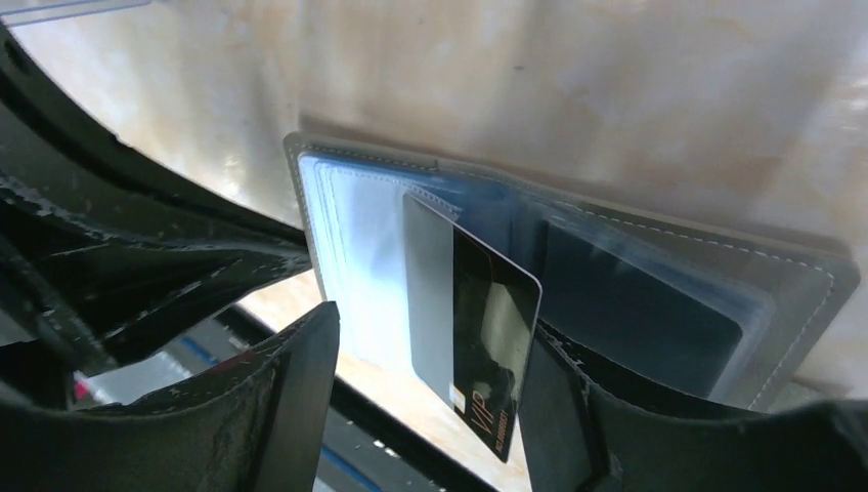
Which side of the card @ 493,328, right or left, should a spoon go if it must sit between the card @ 493,328 and the open wallet @ 792,269 in the picture?
=> right
Sweeping a vertical line from the image's left edge toward its right, would it reach the card @ 493,328 before the open wallet @ 792,269?
=> yes
